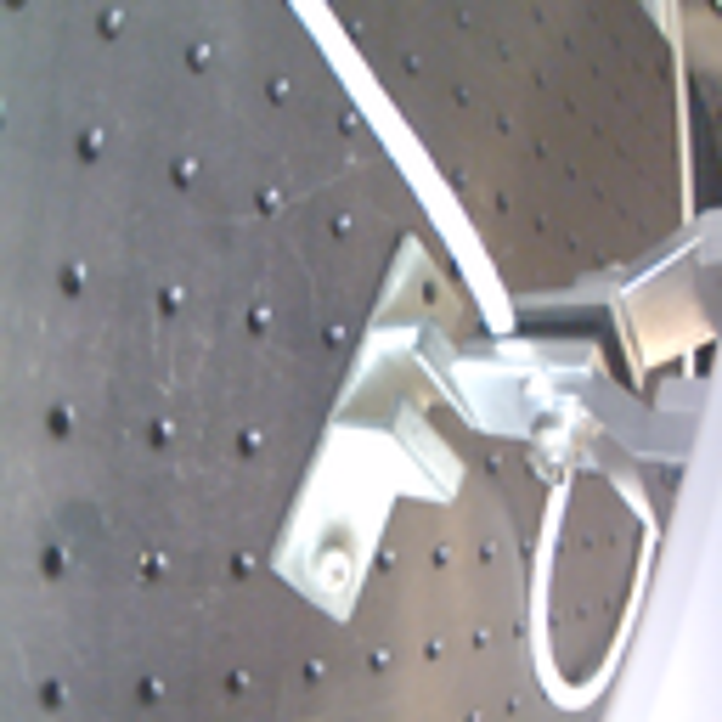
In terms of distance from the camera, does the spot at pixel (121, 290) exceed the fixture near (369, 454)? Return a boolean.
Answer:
false
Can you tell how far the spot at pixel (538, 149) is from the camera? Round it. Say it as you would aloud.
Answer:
twenty-three centimetres
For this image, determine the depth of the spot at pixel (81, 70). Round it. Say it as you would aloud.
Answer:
thirteen centimetres
